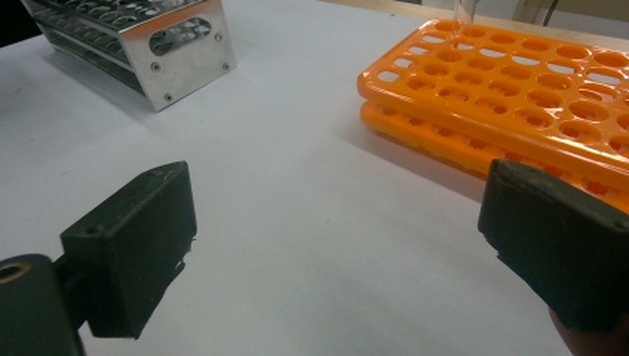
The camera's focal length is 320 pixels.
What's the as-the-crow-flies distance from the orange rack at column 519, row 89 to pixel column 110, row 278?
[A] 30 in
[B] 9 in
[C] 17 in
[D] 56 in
[B]
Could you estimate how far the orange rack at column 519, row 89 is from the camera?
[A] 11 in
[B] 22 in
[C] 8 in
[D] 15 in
[C]
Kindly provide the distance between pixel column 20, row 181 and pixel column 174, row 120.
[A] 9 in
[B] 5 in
[B]
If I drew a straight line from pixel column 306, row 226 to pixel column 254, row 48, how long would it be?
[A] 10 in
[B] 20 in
[A]
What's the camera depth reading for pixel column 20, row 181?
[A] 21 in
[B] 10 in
[B]
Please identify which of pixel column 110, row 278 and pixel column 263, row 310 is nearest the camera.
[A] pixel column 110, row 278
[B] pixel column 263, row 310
[A]
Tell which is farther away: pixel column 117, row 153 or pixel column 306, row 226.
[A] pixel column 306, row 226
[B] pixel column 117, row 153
[B]
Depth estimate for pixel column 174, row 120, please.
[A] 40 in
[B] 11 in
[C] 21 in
[B]
